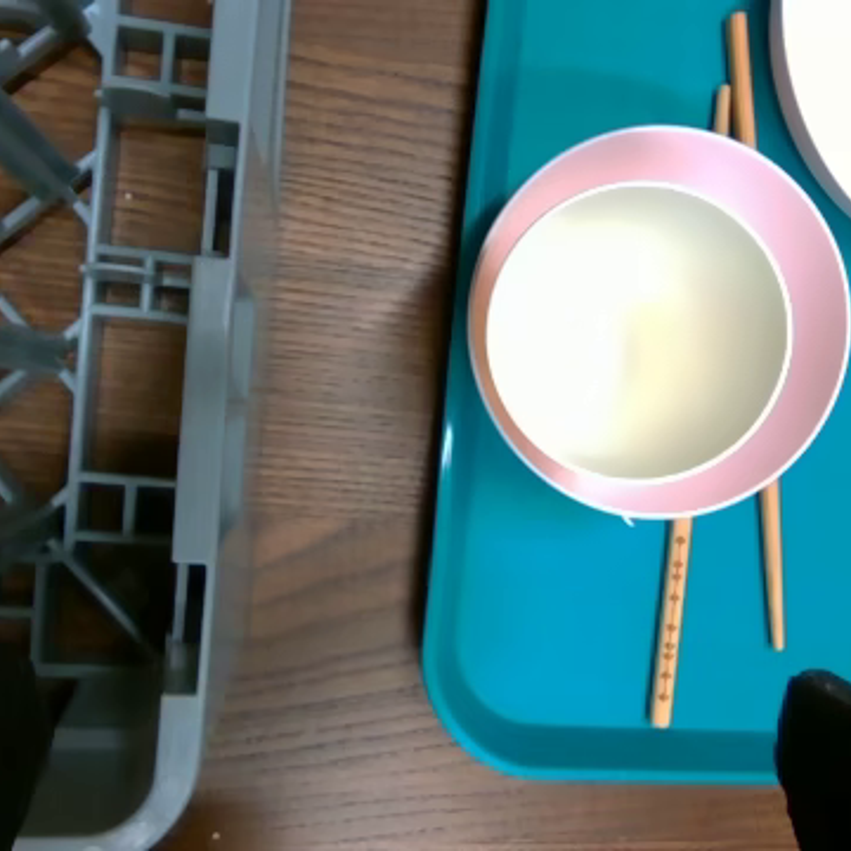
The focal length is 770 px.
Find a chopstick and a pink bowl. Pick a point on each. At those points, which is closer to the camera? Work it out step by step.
Chopstick: pixel (778, 637), depth ≈ 29.7 cm
Pink bowl: pixel (684, 157), depth ≈ 23.3 cm
Comparison: 23.3 < 29.7
Closer: pink bowl
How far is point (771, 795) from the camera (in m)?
0.307
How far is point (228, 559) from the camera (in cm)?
22.6
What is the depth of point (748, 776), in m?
0.285
